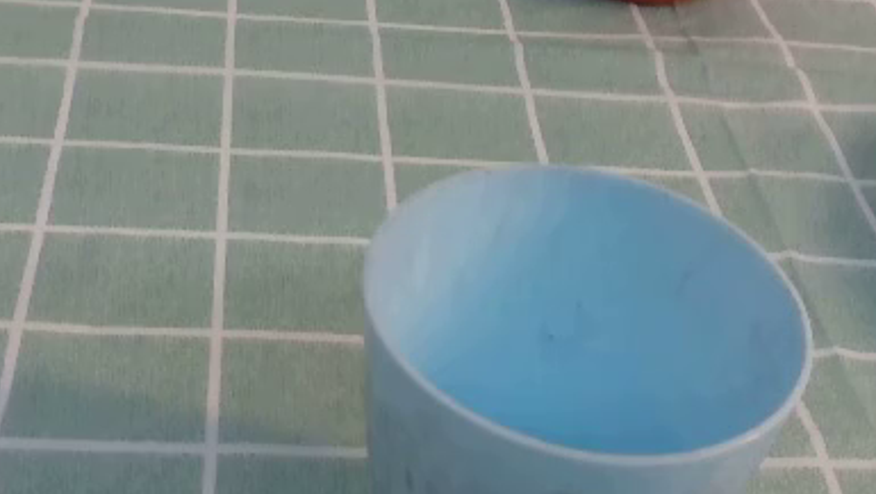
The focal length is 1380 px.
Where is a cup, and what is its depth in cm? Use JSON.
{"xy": [590, 347], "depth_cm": 27.5}
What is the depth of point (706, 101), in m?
0.445
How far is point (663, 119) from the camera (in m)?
0.434
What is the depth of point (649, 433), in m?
0.273
